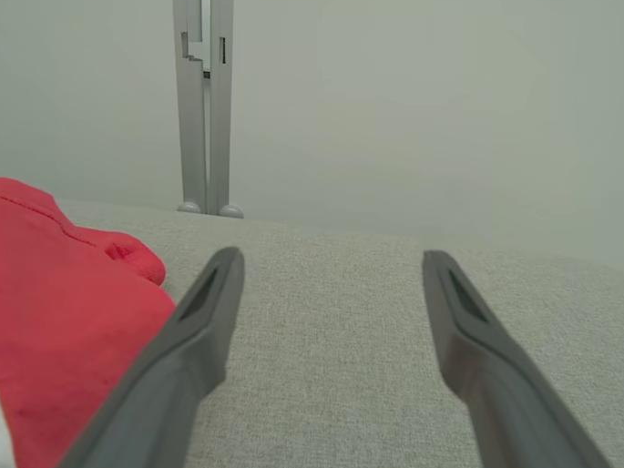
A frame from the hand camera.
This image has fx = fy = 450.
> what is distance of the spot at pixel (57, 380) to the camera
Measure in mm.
150 millimeters.
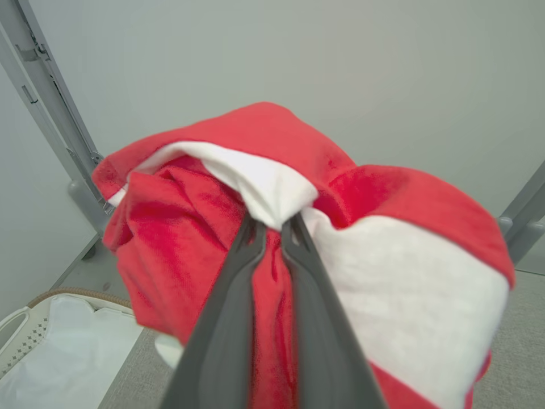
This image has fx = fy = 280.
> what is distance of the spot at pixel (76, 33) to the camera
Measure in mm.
486 millimeters.
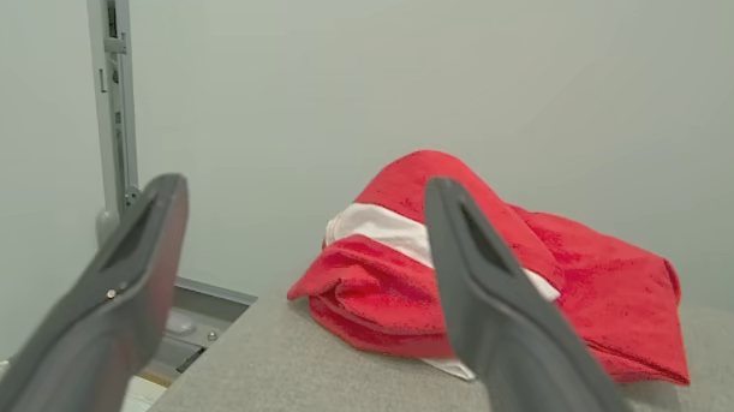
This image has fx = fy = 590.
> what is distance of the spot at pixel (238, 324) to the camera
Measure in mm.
464 millimeters.
